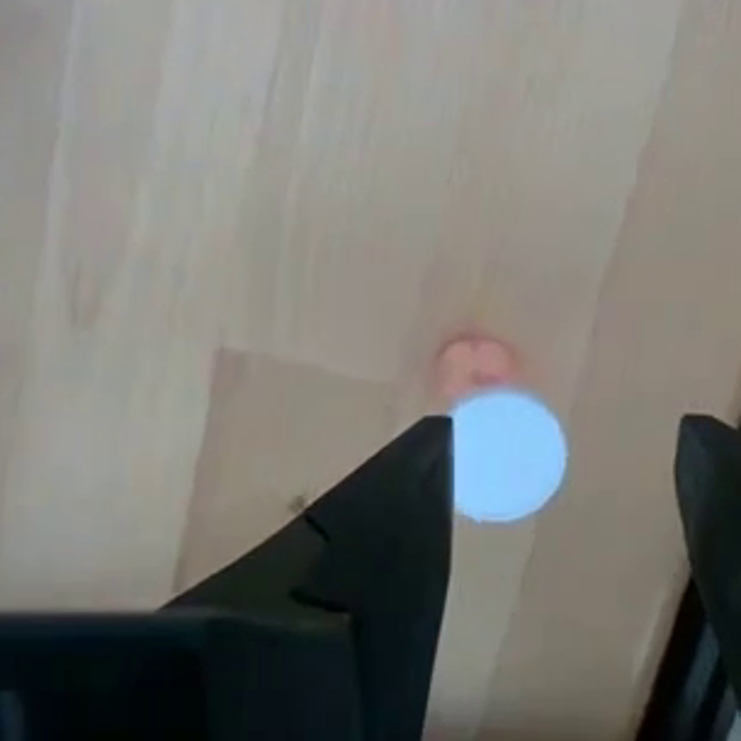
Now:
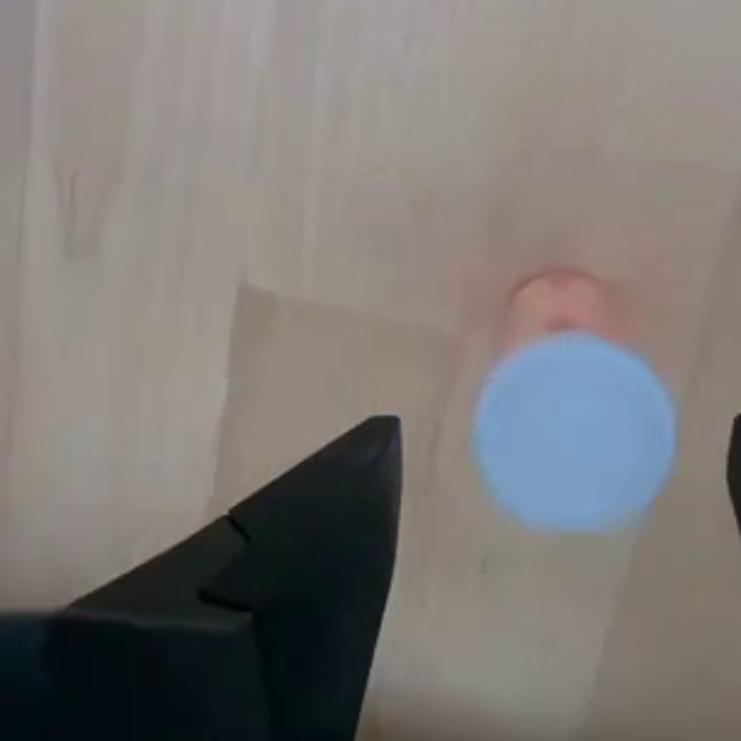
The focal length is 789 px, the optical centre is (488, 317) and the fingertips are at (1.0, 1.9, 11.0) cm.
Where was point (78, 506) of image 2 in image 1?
[65, 534]
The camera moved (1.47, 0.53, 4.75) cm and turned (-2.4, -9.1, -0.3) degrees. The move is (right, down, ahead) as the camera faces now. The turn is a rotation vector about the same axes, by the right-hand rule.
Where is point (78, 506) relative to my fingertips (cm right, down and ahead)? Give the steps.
In image 1: (65, 534)
Lens distortion: small
Without the rotation = (65, 534) rotated by (2.4, 9.1, 0.3) degrees = (217, 484)
Disparity in x = 217 − 78 = 139 px
Pixels from centre = 217 − 488 = -271 px
Depth = (focal length × move right − pixels from centre × move ahead) ÷ disparity = (789 × 1.47 − (-271) × 4.75) ÷ 139 = (1159.83 − (-1287.25)) ÷ 139 = 2447.08 ÷ 139 = 17.6 cm
Right of the camera = (x − centre x) × depth ÷ focal length = (78 − 488) × 17.6 ÷ 789 = -9.1 cm
Down from the camera = (y − centre y) × depth ÷ focal length = (506 − 317) × 17.6 ÷ 789 = 4.2 cm
From the fingertips = (right, down, depth) − fingertips = (-9.1, 4.2, 17.6) − (1.0, 1.9, 11.0) = (-10.1, 2.3, 6.6) cm
Between the fingers? no
